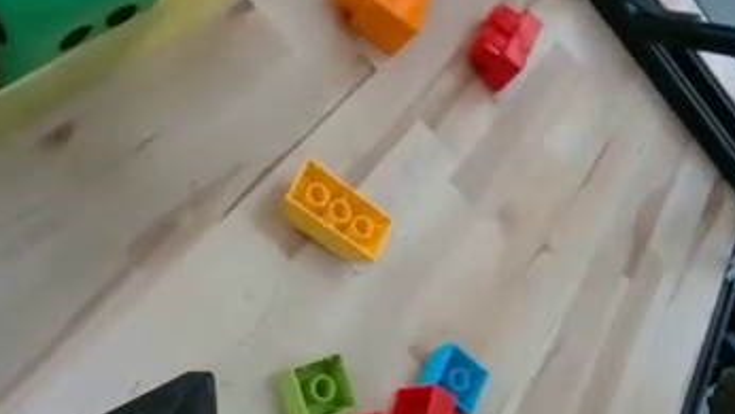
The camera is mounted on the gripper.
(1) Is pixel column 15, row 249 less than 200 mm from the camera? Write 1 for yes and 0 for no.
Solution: 0
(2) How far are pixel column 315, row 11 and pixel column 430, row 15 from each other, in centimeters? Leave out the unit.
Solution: 10.2
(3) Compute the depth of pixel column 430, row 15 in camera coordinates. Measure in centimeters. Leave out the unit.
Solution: 53.0
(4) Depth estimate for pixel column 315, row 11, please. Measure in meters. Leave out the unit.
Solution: 0.470
